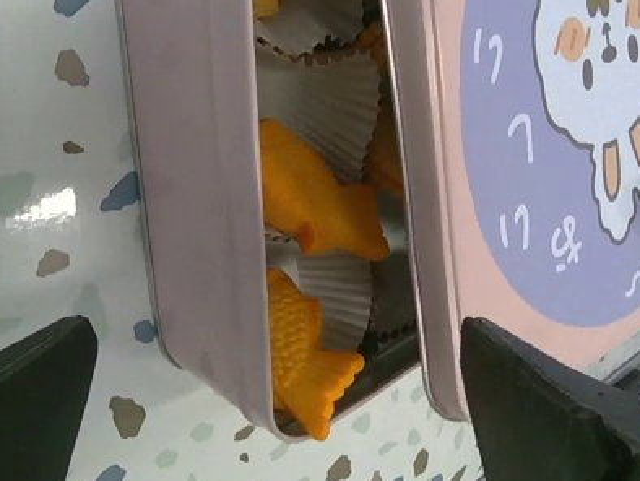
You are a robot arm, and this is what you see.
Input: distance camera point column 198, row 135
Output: About 6.5 inches
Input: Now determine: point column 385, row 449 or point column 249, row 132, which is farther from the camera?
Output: Point column 385, row 449
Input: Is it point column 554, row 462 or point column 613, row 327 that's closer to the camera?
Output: Point column 554, row 462
